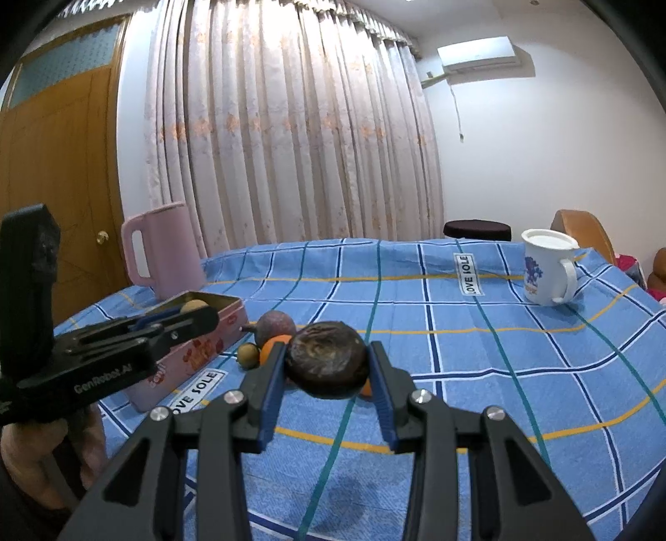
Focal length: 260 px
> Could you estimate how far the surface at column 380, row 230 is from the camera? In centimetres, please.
Roughly 188.1 cm
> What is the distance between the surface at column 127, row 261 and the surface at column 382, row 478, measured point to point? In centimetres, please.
Roughly 59.5 cm
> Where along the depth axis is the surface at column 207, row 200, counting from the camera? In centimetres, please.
Roughly 107.3 cm
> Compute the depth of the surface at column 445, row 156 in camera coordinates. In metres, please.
Roughly 2.156 m
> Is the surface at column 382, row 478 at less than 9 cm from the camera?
No
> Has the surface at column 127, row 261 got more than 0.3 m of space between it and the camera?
Yes
